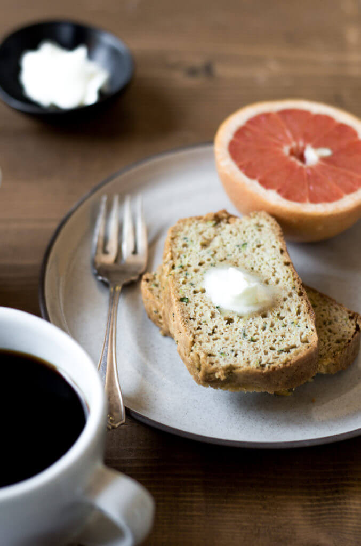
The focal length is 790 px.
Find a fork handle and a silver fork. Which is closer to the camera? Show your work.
Fork handle: at (112, 364), depth ~ 41.4 cm
Silver fork: at (115, 283), depth ~ 46.6 cm
Comparison: 41.4 < 46.6
Closer: fork handle
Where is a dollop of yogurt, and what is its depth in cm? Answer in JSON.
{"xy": [62, 76], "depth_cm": 57.3}
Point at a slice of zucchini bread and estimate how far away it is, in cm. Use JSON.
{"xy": [227, 331], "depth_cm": 41.5}
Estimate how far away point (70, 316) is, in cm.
44.9
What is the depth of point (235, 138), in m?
0.50
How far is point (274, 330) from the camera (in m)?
0.41
